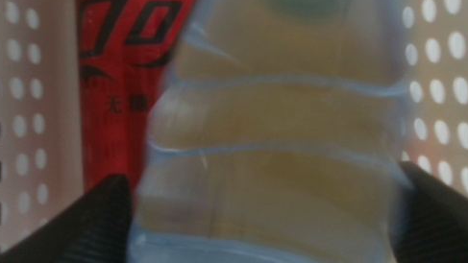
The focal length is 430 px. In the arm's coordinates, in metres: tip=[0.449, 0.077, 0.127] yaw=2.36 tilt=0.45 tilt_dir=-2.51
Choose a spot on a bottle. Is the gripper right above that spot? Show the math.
Bottle: at (268, 138)
Where the gripper would land: (251, 180)
Offset right in the picture ~ 0.009 m
Offset up in the picture ~ 0.016 m
Picture right, in the arm's axes = (cos(yaw), sin(yaw)) = (cos(2.36), sin(2.36)) = (-0.710, 0.704)
Picture up, in the arm's axes = (-sin(yaw), cos(yaw)) = (-0.704, -0.710)
Move = offset right * picture right + offset up * picture up = 0.009 * (-0.710, 0.704) + 0.016 * (-0.704, -0.710) = (-0.018, -0.005) m
New position = tip + move = (0.449, 0.077) + (-0.018, -0.005) = (0.431, 0.072) m
Distance to move = sqrt((-0.018)**2 + (-0.005)**2) = 0.019 m
Lined up (within 0.02 m)? 0.019 < 0.02, so yes
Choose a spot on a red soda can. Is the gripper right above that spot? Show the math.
Red soda can: at (134, 42)
Where the gripper would land: (251, 180)
Offset right in the picture ~ -0.048 m
Offset up in the picture ~ 0.058 m
Picture right, in the arm's axes = (cos(yaw), sin(yaw)) = (cos(2.36), sin(2.36)) = (-0.710, 0.704)
Picture up, in the arm's axes = (-sin(yaw), cos(yaw)) = (-0.704, -0.710)
Move = offset right * picture right + offset up * picture up = -0.048 * (-0.710, 0.704) + 0.058 * (-0.704, -0.710) = (-0.007, -0.075) m
New position = tip + move = (0.449, 0.077) + (-0.007, -0.075) = (0.442, 0.002) m
Distance to move = sqrt((-0.007)**2 + (-0.075)**2) = 0.075 m
Lined up (within 0.02 m)? 0.075 >= 0.02, so no
